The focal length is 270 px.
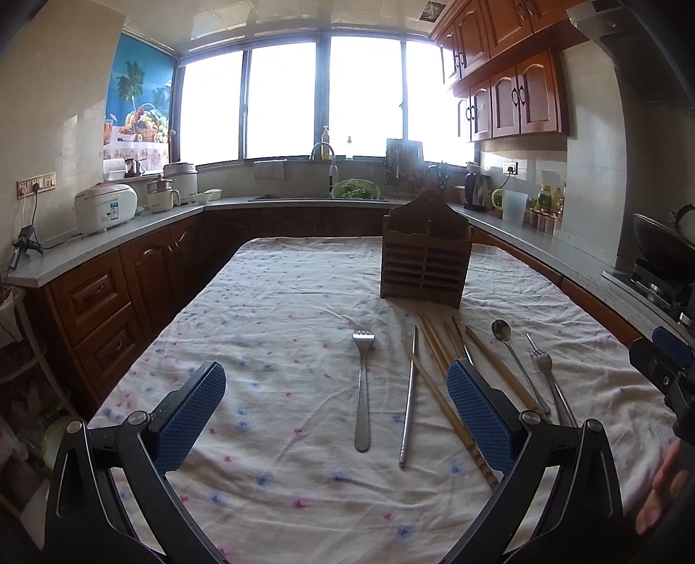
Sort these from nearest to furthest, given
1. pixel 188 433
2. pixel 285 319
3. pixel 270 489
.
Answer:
1. pixel 188 433
2. pixel 270 489
3. pixel 285 319

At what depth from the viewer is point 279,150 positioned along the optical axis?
1.972 metres

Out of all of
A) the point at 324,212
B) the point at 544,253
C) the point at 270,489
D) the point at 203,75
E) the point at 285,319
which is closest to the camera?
the point at 270,489

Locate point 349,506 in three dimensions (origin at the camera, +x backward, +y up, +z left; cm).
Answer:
(-14.0, -15.7, -1.0)

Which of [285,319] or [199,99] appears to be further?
[199,99]

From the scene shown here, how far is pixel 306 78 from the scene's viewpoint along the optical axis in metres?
1.713

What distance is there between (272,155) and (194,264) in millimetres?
1161

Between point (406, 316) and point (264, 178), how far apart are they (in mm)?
1803

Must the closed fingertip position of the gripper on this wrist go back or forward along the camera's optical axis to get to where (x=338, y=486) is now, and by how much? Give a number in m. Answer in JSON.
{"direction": "forward", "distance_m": 0.026}

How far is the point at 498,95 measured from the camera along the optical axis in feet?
3.351

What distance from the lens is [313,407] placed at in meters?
0.233

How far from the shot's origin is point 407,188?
1711mm

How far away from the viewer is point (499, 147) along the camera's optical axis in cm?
148.9

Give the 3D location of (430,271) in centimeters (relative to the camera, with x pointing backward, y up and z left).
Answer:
(-41.6, 2.1, -15.6)

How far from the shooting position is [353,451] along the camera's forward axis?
0.188m

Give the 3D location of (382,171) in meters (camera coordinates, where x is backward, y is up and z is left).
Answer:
(-1.803, 0.824, -0.353)

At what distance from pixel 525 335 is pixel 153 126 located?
8.314ft

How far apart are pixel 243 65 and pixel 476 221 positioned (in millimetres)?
2213

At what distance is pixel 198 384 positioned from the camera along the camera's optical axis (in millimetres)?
83

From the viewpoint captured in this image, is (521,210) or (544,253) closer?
(544,253)

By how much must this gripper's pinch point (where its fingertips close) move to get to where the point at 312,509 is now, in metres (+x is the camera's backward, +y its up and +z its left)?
(-0.008, -0.123, 0.015)

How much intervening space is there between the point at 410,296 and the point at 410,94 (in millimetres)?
2089

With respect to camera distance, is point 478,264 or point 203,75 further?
point 203,75

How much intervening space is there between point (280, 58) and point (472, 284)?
2.340 metres

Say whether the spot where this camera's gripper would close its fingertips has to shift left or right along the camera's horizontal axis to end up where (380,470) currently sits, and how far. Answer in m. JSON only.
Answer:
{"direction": "right", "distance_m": 0.036}

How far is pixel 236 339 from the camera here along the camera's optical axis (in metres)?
0.329

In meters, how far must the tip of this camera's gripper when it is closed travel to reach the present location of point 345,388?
0.147
